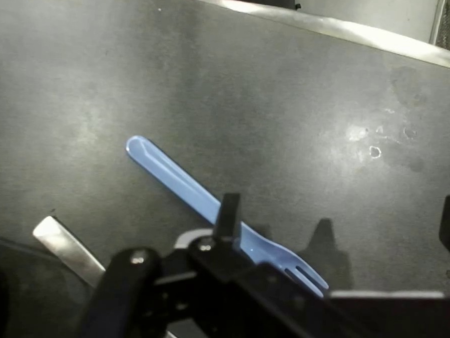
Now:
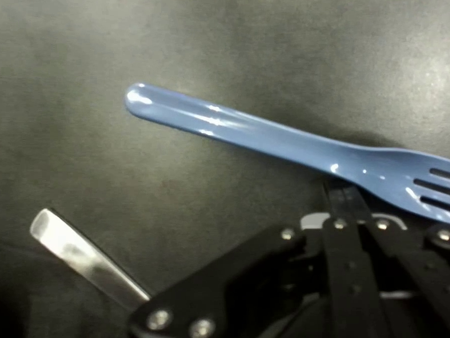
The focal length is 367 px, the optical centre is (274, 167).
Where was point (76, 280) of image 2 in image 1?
[64, 273]
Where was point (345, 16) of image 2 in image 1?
[284, 114]
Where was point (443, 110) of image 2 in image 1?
[336, 179]
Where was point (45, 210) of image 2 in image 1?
[48, 217]
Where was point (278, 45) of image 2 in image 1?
[240, 124]
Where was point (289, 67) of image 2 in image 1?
[246, 139]
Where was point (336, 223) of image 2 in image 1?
on the gripper
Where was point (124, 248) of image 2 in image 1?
[108, 251]
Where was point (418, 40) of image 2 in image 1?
[325, 135]
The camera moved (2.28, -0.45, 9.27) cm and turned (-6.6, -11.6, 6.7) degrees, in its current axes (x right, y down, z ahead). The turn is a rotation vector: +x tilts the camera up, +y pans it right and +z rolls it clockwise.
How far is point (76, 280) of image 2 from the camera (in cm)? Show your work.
Match in image 1: (64, 273)
Lens distortion: small
Corrected for the turn = (64, 273) rotated by (6.6, 11.6, -6.7) degrees = (167, 239)
Parallax in x = 167 − 76 = 91 px
Pixels from centre = 167 − 274 = -107 px
Depth = (focal length × move right − pixels from centre × move ahead) ÷ parallax = (367 × 2.28 − (-107) × 9.27) ÷ 91 = (836.76 − (-991.89)) ÷ 91 = 1828.65 ÷ 91 = 20.1 cm
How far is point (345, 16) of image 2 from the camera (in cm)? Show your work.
Match in image 1: (284, 114)
Lens distortion: small
Corrected for the turn = (284, 114) rotated by (6.6, 11.6, -6.7) degrees = (352, 63)
Parallax in y = 63 − 16 = 47 px
Pixels from centre = 63 − 167 = -104 px
Depth = (focal length × move down − pixels from centre × move ahead) ÷ parallax = (367 × (-0.45) − (-104) × 9.27) ÷ 47 = (-165.15 − (-964.08)) ÷ 47 = 798.93 ÷ 47 = 17.0 cm
